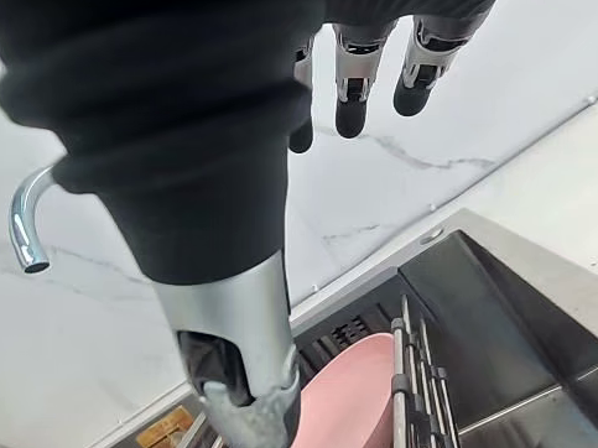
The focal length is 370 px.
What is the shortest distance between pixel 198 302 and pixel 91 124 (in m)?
0.03

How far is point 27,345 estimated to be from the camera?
21.91 inches

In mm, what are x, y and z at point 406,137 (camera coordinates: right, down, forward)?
(134, -107, 491)

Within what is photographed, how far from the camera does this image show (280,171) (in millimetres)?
63

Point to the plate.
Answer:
(318,433)

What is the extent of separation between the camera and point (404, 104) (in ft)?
0.68

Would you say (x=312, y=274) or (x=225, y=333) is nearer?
(x=225, y=333)

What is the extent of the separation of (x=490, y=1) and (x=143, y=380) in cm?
63.9

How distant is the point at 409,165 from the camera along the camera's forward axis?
0.50 metres

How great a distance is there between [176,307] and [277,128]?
0.04 meters

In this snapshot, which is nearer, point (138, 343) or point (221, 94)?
point (221, 94)

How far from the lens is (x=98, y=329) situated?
0.55m

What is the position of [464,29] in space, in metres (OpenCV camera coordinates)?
(0.050, -0.059, 0.123)

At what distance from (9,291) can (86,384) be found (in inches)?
7.45

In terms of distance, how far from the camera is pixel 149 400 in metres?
0.58

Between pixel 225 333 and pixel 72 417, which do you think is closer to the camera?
pixel 225 333

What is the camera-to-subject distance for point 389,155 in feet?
1.62

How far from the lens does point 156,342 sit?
0.56m
